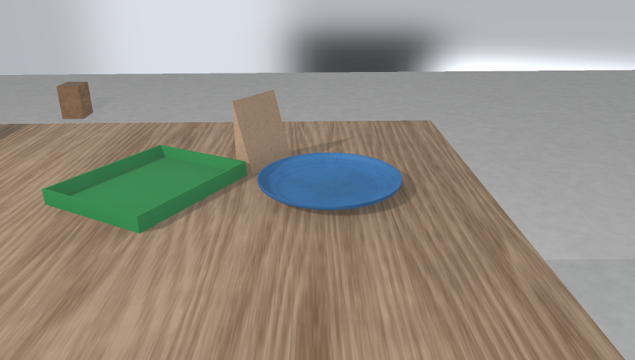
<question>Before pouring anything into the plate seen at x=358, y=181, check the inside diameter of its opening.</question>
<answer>~16.8 cm</answer>
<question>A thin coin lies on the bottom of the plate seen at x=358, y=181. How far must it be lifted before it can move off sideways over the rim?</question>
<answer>~1.3 cm</answer>
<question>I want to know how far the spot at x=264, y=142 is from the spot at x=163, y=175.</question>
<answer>~13.6 cm</answer>
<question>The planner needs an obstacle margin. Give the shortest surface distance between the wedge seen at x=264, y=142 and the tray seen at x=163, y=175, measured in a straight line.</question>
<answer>~0.5 cm</answer>
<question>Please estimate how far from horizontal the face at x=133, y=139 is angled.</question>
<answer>~0 deg</answer>
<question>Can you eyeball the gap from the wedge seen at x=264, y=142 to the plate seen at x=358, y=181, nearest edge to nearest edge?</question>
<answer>~2.1 cm</answer>
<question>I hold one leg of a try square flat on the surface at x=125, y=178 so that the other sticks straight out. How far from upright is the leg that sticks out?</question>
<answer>~0 deg</answer>
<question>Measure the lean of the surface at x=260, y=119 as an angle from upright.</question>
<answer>~17 deg</answer>
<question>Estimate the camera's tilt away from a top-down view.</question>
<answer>~68 deg</answer>
